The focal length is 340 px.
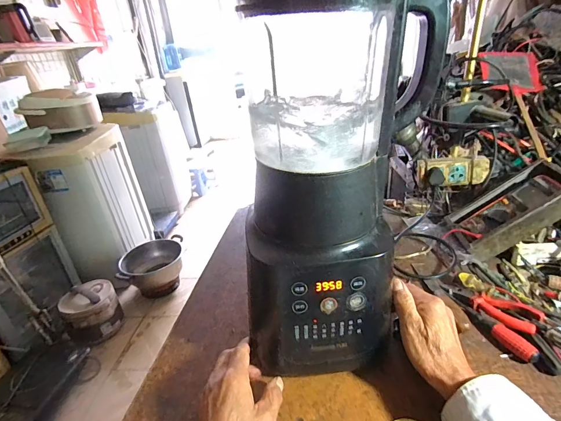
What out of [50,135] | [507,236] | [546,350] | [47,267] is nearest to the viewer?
[546,350]

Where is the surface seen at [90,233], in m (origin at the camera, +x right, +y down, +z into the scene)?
(-0.928, 0.112, 1.664)

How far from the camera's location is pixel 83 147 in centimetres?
159.3

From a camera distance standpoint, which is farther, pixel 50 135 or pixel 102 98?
pixel 102 98

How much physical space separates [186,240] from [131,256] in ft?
1.653

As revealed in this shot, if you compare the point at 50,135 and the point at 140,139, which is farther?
the point at 140,139

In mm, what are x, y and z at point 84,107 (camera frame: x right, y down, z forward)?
(-977, -514, 1695)

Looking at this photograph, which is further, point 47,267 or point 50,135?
point 50,135

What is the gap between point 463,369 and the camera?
358 millimetres

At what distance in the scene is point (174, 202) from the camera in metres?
2.564

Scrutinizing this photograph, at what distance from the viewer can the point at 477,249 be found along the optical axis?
598 mm

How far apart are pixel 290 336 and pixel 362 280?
0.358ft

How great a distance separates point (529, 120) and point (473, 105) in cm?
19.0

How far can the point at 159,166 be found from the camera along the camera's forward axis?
7.882ft

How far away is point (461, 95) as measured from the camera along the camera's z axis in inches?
26.53

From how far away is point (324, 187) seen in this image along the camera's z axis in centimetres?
33.0

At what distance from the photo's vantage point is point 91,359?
4.825 ft

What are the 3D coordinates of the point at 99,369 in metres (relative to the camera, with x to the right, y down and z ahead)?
(-0.765, 0.675, 1.440)

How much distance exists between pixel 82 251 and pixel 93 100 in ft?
2.520

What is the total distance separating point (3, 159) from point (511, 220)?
1.767 metres

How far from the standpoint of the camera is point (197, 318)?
0.537 metres

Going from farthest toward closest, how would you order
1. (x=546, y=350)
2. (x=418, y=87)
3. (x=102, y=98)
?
(x=102, y=98) → (x=546, y=350) → (x=418, y=87)

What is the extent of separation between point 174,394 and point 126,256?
1.494m
